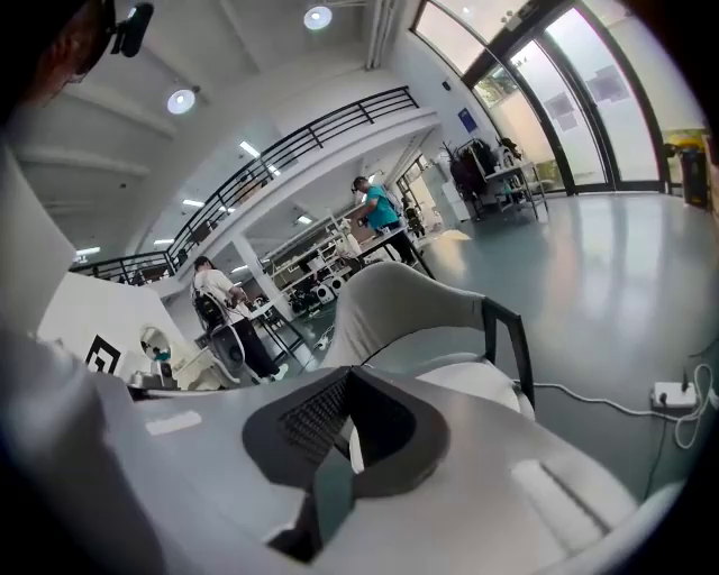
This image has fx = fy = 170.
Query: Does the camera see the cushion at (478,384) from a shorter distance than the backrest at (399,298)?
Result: Yes.
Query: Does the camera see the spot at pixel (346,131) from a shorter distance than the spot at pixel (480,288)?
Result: No.
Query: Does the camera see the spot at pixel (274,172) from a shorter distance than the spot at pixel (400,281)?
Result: No.
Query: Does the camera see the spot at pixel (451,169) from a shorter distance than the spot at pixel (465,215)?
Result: Yes.
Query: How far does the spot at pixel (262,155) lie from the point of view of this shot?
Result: I'd say 291 centimetres.
